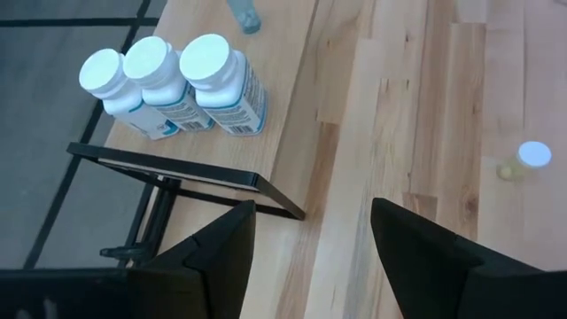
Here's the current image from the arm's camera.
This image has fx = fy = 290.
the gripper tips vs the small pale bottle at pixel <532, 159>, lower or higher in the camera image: lower
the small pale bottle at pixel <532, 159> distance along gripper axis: 166mm
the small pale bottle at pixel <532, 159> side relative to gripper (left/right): right
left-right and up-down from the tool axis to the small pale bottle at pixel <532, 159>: 230mm to the right, then 36mm down
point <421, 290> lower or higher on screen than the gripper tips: lower
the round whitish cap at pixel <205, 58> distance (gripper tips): 144mm
